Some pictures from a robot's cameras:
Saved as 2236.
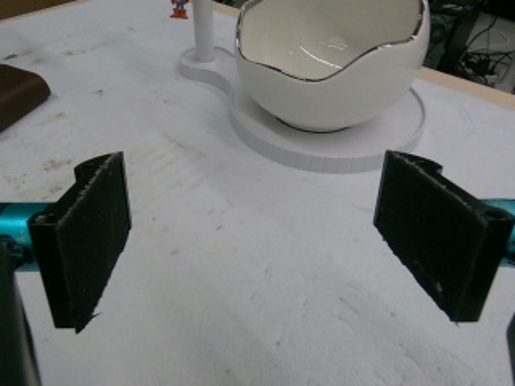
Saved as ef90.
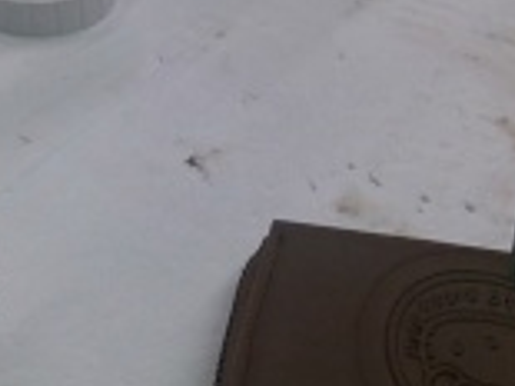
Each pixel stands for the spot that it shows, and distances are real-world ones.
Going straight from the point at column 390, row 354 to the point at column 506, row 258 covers 46 millimetres.
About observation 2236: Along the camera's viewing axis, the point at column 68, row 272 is 71 millimetres out.
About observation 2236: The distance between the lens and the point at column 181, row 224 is 222 millimetres.
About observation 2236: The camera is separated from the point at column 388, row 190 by 109 millimetres.
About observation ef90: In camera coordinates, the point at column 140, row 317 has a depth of 194 millimetres.
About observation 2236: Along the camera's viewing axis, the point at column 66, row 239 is 70 millimetres out.
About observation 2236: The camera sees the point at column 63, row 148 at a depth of 275 millimetres.
